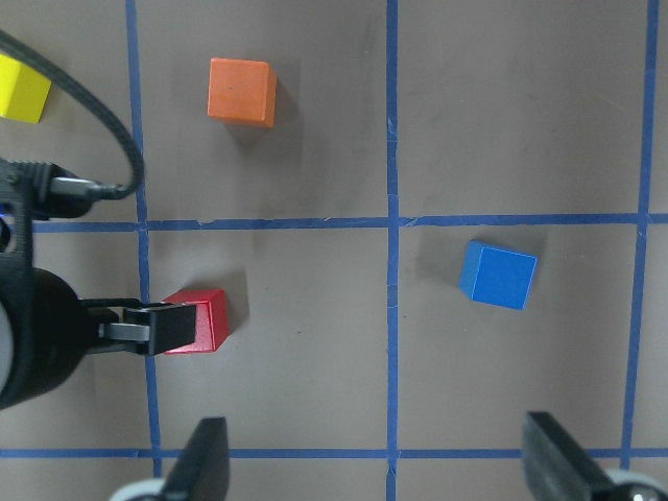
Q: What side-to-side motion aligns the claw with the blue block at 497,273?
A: Right by 12.7 cm
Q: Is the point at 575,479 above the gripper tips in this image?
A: No
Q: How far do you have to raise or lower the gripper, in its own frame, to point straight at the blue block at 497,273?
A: Up by 0.8 cm
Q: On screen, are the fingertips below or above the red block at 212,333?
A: Below
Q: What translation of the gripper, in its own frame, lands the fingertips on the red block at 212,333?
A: Left by 12.4 cm, down by 4.8 cm, forward by 27.4 cm
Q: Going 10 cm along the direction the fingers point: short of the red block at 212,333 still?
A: Yes
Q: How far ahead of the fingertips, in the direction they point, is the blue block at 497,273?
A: 26.5 cm
